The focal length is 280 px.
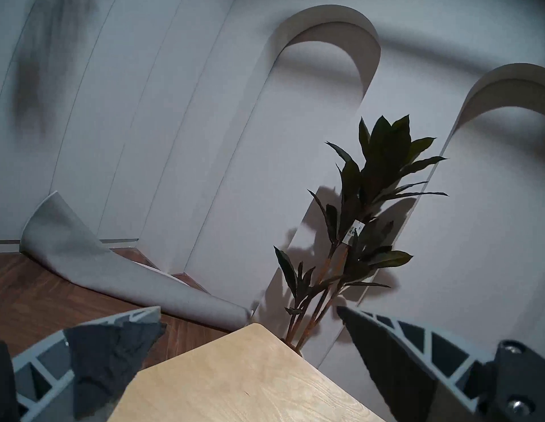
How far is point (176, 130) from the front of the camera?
205.7cm

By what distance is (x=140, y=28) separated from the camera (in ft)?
4.887

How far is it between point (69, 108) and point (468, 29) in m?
2.192

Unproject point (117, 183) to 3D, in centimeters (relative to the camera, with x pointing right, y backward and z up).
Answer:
(-107.6, -184.2, 20.3)

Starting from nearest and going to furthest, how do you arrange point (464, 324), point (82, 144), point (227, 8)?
point (464, 324)
point (82, 144)
point (227, 8)

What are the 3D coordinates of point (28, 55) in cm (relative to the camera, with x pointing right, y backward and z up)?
(-115.8, -106.8, 76.8)

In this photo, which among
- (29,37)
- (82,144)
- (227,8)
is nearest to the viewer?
(29,37)

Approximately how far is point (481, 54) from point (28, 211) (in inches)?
102.94

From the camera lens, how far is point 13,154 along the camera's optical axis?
1.208 metres

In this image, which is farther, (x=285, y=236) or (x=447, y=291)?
(x=285, y=236)

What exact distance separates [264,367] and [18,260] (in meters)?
1.691

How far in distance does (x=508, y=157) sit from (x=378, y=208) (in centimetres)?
76.2

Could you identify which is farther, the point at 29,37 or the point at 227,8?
the point at 227,8

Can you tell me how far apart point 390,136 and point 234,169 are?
1.223 meters

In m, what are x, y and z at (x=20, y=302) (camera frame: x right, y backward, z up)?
(-1.215, -1.093, -0.426)

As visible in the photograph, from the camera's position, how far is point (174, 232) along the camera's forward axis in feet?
6.800

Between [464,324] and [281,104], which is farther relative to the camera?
[281,104]

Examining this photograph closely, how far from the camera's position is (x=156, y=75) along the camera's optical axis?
1722mm

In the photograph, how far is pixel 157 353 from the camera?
125.0 cm

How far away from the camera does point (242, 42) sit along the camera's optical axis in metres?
1.898

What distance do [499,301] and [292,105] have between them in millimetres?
1704

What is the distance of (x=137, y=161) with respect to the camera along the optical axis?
1.901 m

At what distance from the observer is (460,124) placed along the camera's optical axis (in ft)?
4.807
